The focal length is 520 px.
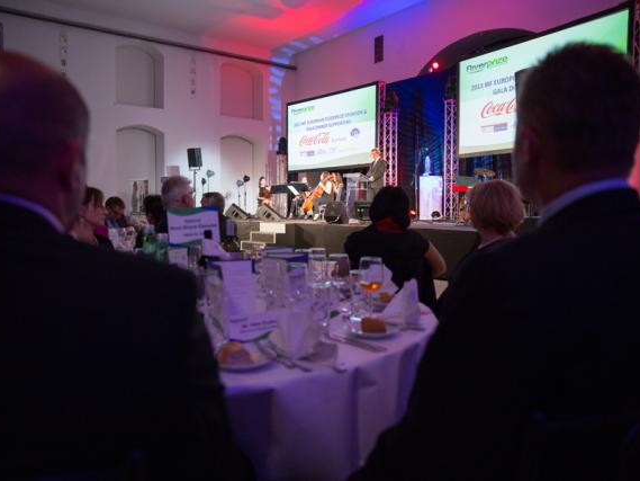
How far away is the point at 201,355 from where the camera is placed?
0.76 metres

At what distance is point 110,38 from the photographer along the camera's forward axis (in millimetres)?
9213

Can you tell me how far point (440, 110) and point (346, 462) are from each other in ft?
25.4

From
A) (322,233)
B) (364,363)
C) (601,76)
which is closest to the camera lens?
(601,76)

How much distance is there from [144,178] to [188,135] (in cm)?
120

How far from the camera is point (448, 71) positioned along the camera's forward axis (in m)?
8.03

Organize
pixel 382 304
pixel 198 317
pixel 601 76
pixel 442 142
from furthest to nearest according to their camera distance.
pixel 442 142, pixel 382 304, pixel 601 76, pixel 198 317

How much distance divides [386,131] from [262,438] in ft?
24.7

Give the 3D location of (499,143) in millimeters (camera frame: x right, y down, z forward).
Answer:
(2091, -1124, 6046)

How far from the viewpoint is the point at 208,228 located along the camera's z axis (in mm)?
2119

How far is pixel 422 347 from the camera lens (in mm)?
1606

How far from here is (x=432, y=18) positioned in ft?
27.8

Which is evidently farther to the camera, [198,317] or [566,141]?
[566,141]

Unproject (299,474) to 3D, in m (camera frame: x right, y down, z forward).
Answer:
(-0.05, 0.57, 1.26)

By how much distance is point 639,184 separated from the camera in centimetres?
557

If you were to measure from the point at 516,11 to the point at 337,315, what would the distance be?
6.97m

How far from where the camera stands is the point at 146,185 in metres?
9.43

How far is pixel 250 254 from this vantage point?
2.80 metres

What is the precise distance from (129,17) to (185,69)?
1302mm

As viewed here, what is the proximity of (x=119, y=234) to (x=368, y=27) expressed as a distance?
759cm

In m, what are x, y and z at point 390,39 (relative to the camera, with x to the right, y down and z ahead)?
(1.26, -3.55, 9.21)

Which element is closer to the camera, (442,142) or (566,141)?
(566,141)
